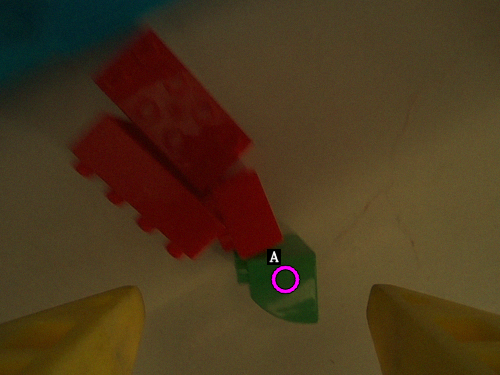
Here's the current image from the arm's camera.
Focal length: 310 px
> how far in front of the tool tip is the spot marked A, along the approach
Roughly 2.9cm.
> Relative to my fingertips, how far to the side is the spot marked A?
Probably 1.3cm to the right.
